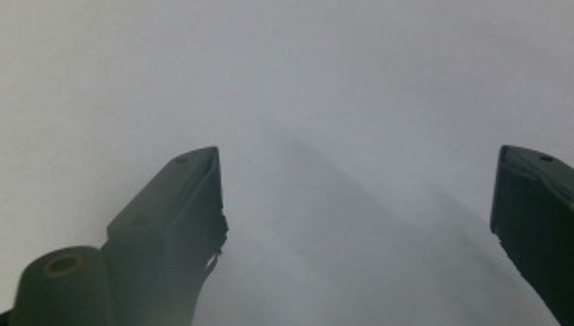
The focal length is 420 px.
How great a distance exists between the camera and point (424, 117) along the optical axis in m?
0.13

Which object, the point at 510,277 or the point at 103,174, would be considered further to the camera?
the point at 103,174

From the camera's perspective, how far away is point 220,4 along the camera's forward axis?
16.2 centimetres

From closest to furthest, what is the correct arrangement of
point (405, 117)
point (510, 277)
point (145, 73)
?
point (510, 277)
point (405, 117)
point (145, 73)

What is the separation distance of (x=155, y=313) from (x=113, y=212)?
0.253ft

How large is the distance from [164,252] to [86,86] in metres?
0.12

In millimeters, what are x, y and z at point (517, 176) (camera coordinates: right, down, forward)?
(46, 3, 80)

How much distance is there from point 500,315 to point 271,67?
0.346ft

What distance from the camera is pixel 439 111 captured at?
0.430 feet

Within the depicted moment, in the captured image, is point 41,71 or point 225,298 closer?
point 225,298

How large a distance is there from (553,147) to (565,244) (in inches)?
2.57

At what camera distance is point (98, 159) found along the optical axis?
146mm

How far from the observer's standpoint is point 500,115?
12.7cm

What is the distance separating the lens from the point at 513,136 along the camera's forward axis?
0.12 m

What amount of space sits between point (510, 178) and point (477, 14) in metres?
0.09

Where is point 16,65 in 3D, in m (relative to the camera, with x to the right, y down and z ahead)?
(-0.105, -0.038, 0.167)

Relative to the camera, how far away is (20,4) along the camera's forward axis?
0.589 ft

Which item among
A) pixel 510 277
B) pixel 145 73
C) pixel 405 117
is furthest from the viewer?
pixel 145 73

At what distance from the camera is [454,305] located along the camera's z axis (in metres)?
0.11

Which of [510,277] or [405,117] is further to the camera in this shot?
[405,117]

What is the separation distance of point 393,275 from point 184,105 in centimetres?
9.0

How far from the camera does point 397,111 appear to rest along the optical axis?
0.438ft

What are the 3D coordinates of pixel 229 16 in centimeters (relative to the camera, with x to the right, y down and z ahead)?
(-2.2, -5.7, 15.9)
